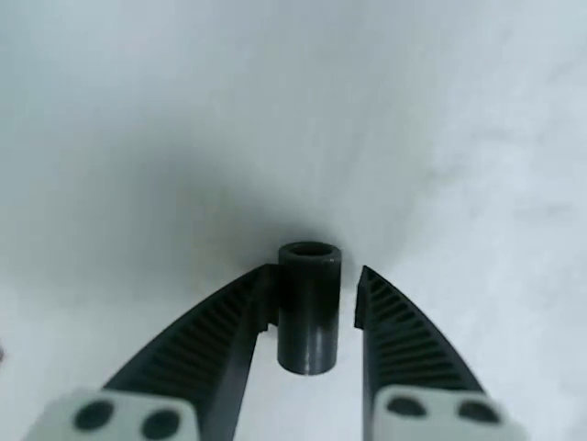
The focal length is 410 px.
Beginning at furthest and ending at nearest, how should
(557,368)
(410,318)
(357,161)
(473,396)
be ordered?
(557,368) > (357,161) > (410,318) > (473,396)

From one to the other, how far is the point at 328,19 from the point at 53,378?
147 mm

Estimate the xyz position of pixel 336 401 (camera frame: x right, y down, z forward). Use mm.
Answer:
(13, 66, 153)

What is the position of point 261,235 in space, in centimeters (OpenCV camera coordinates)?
(-1.3, 0.5, 13.5)

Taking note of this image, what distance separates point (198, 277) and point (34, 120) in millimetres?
67

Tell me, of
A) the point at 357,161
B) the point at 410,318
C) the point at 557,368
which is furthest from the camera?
the point at 557,368

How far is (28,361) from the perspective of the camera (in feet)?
0.460

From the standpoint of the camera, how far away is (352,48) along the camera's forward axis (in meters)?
0.121

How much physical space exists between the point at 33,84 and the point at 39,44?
0.037 ft

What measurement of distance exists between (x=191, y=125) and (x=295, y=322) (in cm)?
6.7

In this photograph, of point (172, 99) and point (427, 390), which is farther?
point (172, 99)

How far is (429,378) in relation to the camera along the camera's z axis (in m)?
0.088

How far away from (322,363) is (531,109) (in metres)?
0.102

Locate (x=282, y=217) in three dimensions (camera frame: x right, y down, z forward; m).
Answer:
(-0.007, -0.001, 0.134)

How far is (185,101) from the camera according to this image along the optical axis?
4.78 inches

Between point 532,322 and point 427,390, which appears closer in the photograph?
point 427,390

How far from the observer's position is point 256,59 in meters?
0.120

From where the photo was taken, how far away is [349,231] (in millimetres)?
137

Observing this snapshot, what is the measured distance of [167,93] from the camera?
4.75 inches

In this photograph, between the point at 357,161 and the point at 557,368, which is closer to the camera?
the point at 357,161

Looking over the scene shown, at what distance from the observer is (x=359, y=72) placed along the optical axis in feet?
0.405

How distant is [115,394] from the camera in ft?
0.257
